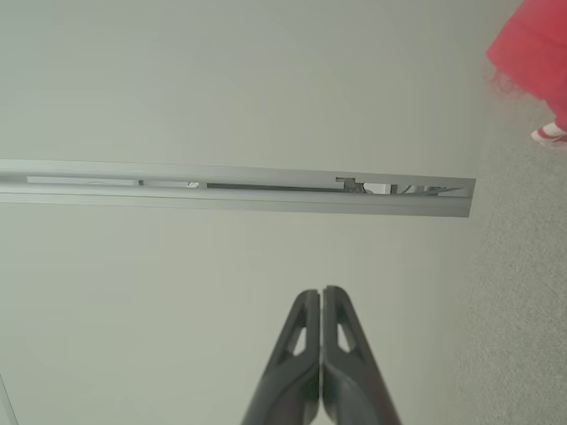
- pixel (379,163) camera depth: 71 cm
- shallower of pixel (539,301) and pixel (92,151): pixel (539,301)
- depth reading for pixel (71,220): 79 cm
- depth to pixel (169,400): 86 cm
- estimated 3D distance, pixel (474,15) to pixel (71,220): 76 cm
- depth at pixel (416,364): 78 cm
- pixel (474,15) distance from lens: 64 cm
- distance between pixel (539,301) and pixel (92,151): 74 cm
